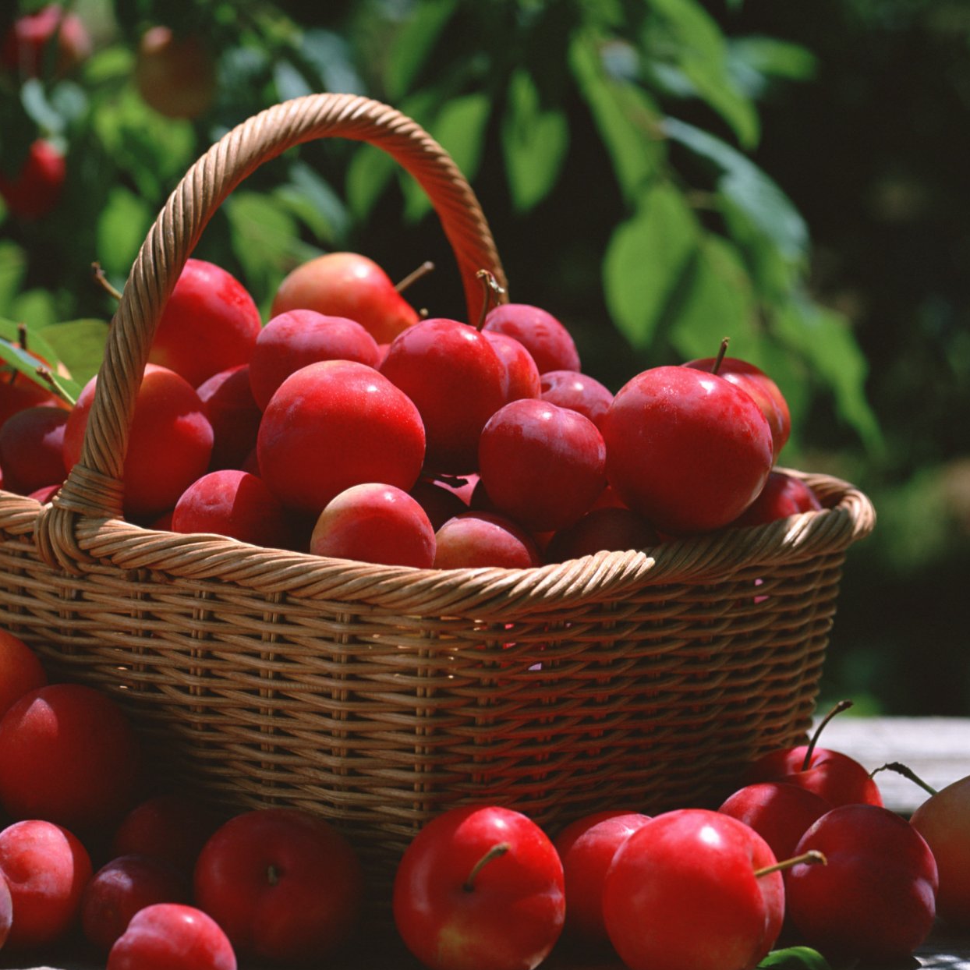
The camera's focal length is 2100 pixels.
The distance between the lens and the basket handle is 62.2 cm.
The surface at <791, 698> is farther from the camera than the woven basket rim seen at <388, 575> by 10.3 cm.
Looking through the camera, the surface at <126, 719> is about 62.0 cm away.
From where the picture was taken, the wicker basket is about 57.6 cm away.
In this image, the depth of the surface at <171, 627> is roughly 60.6 cm.
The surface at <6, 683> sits 62.1 cm from the camera.
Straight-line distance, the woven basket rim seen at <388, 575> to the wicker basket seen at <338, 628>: 2.3 cm.
